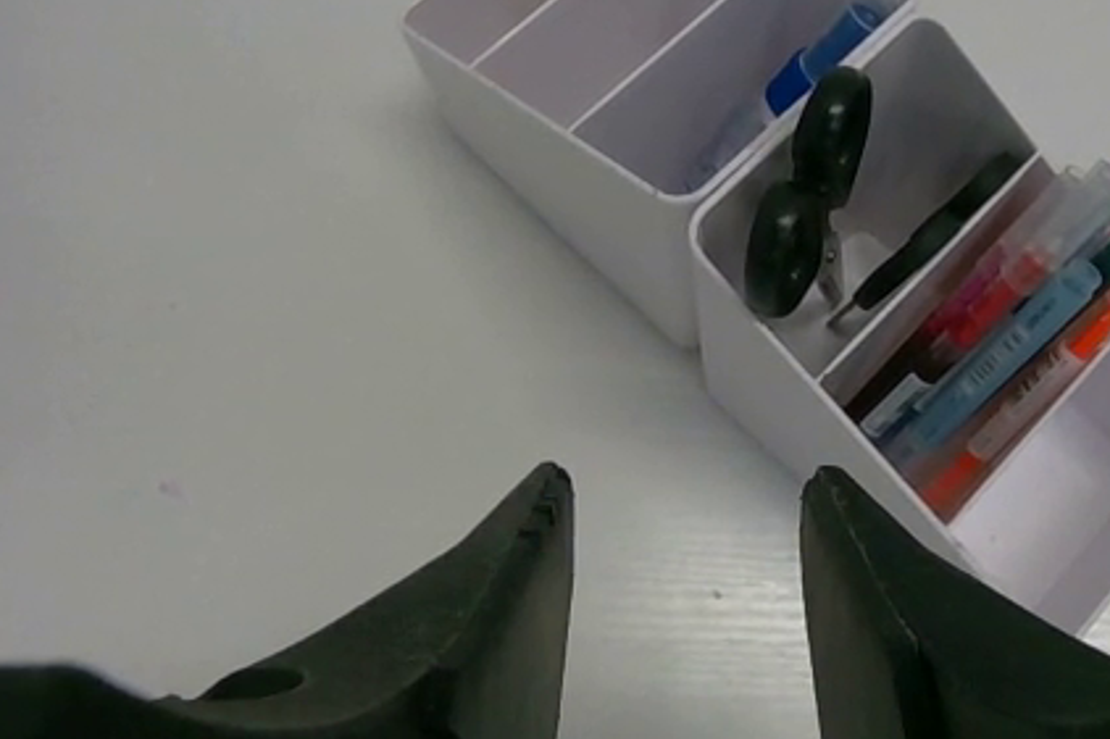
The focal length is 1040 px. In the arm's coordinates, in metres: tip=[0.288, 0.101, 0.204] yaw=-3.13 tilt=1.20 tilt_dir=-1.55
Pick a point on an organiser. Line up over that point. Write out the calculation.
Organiser: at (590, 51)
Where the gripper would land: (704, 620)
Gap right in the image ~ -0.036 m
Gap up in the image ~ 0.183 m
Image right, in the arm's axes = (cos(yaw), sin(yaw)) = (cos(-3.13), sin(-3.13)) = (-1.000, -0.012)
Image up, in the arm's axes = (-sin(yaw), cos(yaw)) = (0.012, -1.000)
Move = gap right * image right + gap up * image up = -0.036 * (-1.000, -0.012) + 0.183 * (0.012, -1.000) = (0.038, -0.183) m
Target = tip + move = (0.288, 0.101) + (0.038, -0.183) = (0.326, -0.082) m
Distance to move = sqrt(0.038**2 + (-0.183)**2) = 0.187 m
Lined up already (within 0.02 m)? 0.187 >= 0.02, so no
